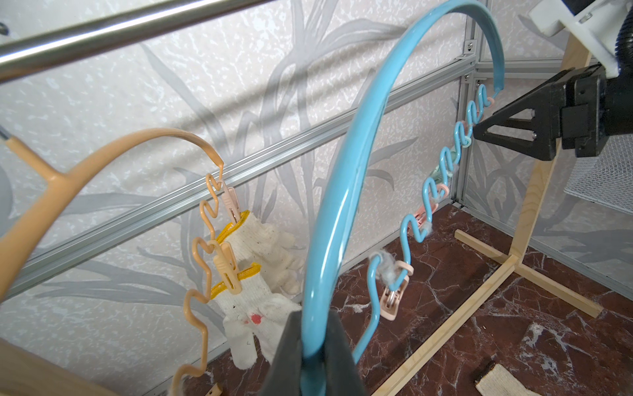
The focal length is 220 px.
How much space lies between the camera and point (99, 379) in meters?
0.48

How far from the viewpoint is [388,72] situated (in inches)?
3.33

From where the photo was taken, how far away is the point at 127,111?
0.33 m

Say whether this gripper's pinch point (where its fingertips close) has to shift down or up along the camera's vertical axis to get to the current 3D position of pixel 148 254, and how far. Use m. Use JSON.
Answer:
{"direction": "down", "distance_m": 0.051}

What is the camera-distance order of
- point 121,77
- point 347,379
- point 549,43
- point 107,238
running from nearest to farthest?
point 347,379 < point 121,77 < point 107,238 < point 549,43

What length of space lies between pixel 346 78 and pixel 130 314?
627 millimetres

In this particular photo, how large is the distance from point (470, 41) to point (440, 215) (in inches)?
17.16

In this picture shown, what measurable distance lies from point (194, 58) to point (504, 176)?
30.55 inches

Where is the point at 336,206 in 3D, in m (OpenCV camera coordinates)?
(0.007, 0.003, 0.068)

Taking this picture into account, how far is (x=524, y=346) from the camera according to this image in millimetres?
413

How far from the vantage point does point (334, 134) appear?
1.494ft

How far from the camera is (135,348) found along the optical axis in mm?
488

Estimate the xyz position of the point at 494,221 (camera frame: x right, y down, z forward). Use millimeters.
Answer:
(511, 67, 631)

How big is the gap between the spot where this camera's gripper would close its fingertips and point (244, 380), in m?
0.54

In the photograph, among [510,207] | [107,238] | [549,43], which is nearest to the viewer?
[107,238]

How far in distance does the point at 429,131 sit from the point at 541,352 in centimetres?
49.3

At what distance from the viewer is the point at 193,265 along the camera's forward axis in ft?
1.54

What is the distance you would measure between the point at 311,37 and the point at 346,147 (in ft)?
1.33

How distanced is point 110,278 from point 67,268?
0.06m

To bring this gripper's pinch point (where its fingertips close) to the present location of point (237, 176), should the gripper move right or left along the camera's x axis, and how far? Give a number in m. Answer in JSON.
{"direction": "left", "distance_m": 0.142}

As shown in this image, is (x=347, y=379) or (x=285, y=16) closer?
(x=347, y=379)

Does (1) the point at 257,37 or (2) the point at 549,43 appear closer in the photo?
(1) the point at 257,37

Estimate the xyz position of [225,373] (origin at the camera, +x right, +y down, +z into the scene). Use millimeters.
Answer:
(-208, 382, 513)

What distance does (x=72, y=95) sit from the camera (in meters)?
0.29

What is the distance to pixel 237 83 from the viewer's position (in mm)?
372

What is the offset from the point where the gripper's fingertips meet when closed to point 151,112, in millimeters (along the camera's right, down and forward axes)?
(-250, -171, 243)

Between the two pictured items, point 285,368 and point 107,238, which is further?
point 107,238
